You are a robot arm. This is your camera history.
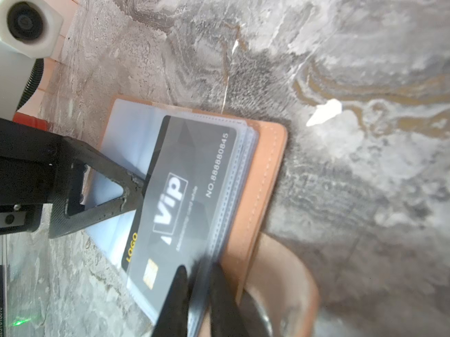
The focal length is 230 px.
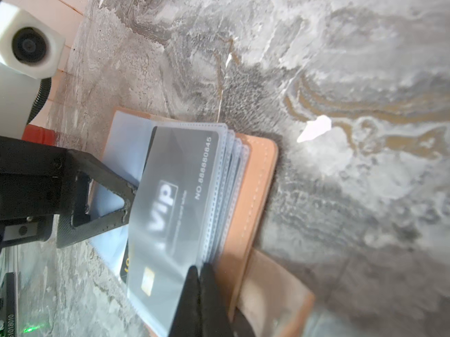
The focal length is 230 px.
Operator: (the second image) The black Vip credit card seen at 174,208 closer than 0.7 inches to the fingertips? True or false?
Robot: false
